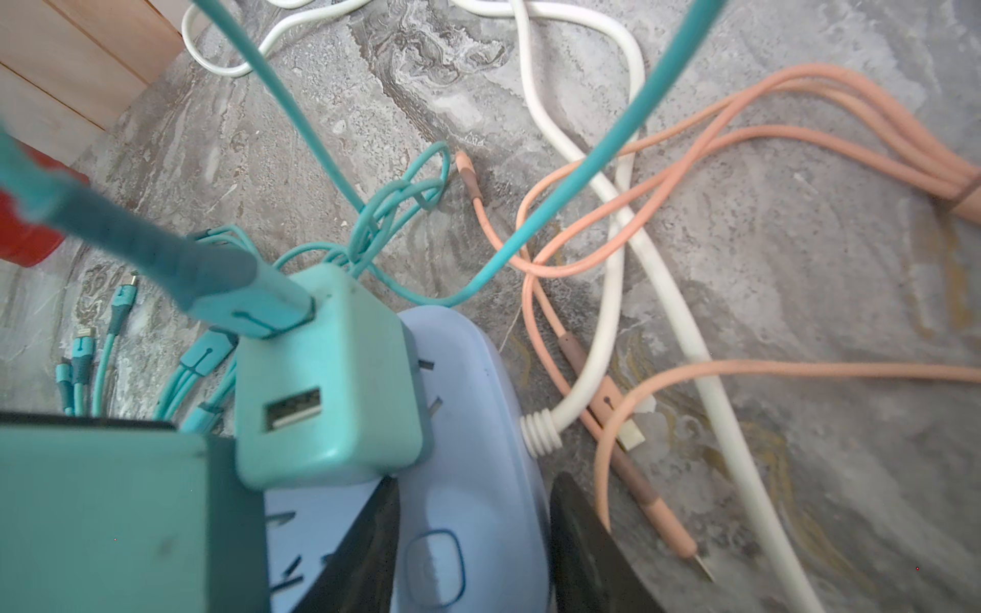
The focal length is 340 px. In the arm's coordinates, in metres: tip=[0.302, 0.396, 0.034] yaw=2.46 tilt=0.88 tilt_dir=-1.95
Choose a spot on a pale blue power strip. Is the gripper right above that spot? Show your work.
Pale blue power strip: at (466, 382)
Going straight down, the gripper lands at: (462, 495)
Offset right in the image ~ 0.002 m
Offset up in the image ~ 0.028 m
Image right, in the arm's axes = (cos(yaw), sin(yaw)) = (cos(2.46), sin(2.46)) = (-0.777, 0.630)
Image up, in the arm's axes = (-sin(yaw), cos(yaw)) = (-0.630, -0.777)
Move = offset right * image right + offset up * image up = 0.002 * (-0.777, 0.630) + 0.028 * (-0.630, -0.777) = (-0.019, -0.020) m
Goal = tip + move = (0.302, 0.396) + (-0.019, -0.020) = (0.283, 0.376) m
Distance to move = sqrt((-0.019)**2 + (-0.020)**2) = 0.028 m
Lined up (within 0.02 m)? 0.028 >= 0.02, so no
